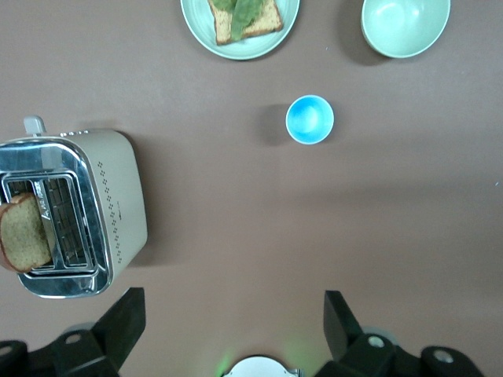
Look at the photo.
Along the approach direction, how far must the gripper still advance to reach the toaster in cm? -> 26.6 centimeters.
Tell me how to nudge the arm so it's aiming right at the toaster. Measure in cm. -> Left: 23.2 centimeters / up: 6.3 centimeters.
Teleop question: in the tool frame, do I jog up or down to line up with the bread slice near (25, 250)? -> Down.
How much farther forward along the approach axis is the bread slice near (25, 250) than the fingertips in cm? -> 26.3 centimeters.
